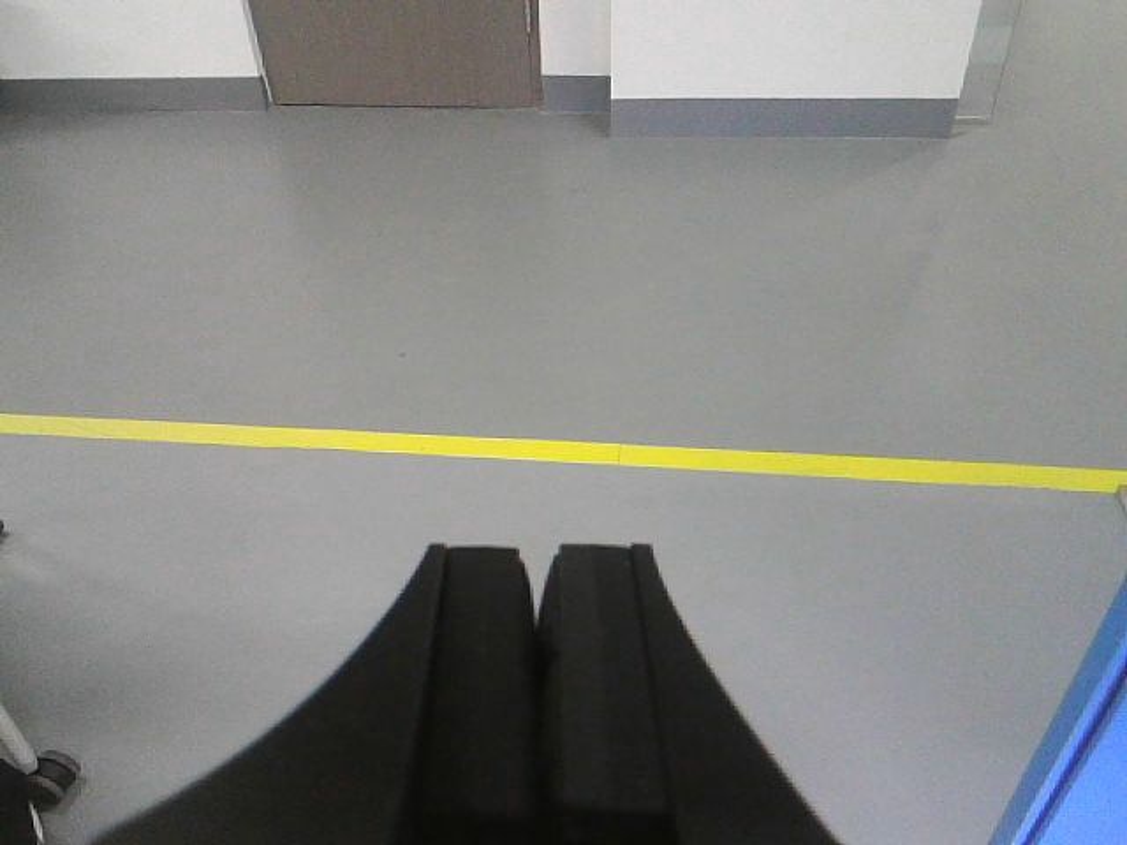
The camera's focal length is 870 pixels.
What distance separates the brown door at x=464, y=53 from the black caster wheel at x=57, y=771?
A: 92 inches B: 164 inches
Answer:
A
